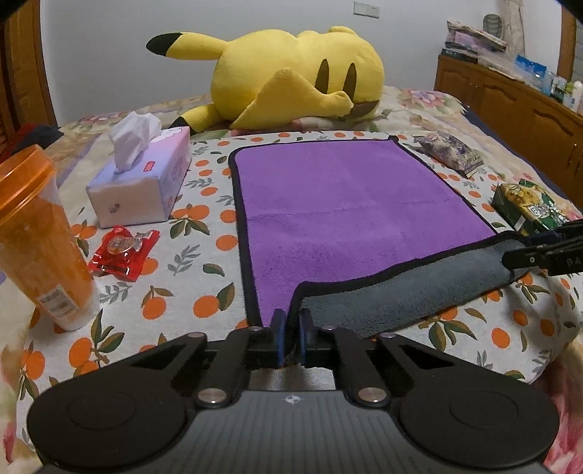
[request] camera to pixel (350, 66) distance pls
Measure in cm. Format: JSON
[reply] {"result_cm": 46.5}
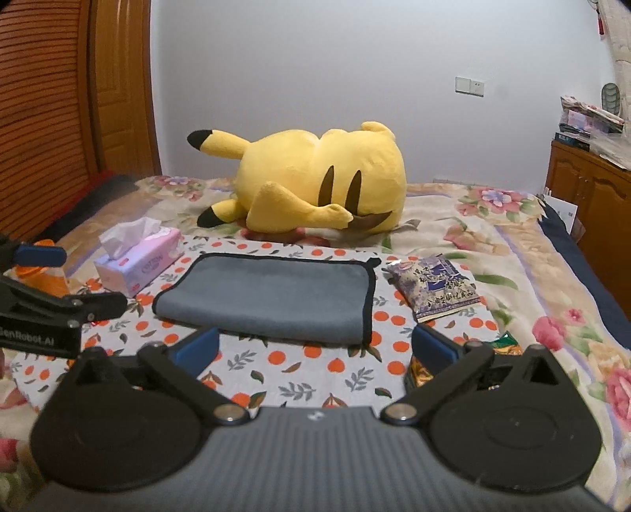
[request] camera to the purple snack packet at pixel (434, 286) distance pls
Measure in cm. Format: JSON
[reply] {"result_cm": 40.0}
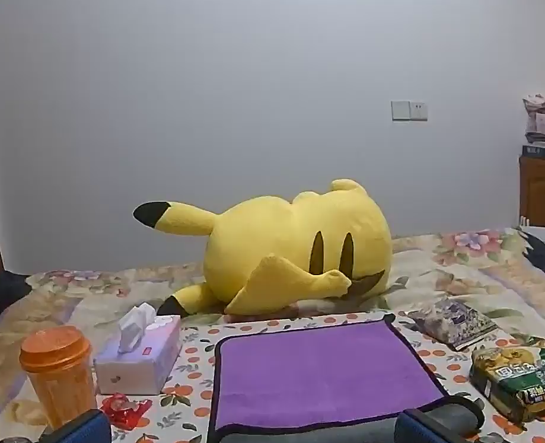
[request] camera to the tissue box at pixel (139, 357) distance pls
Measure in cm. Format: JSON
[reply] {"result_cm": 55.0}
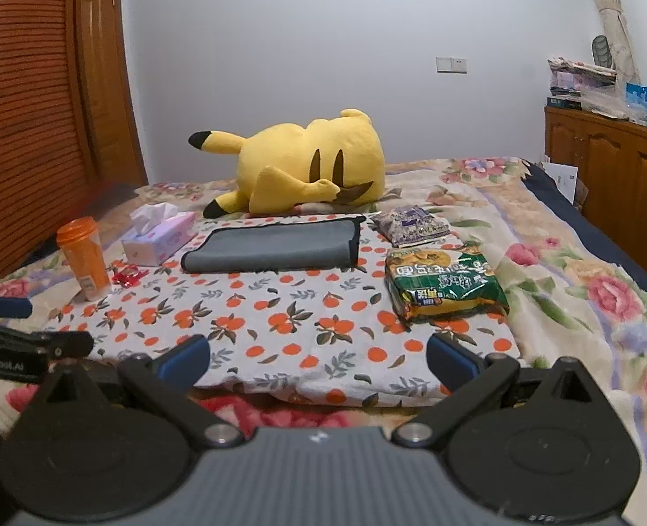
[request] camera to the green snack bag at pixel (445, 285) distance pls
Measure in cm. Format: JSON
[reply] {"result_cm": 37.6}
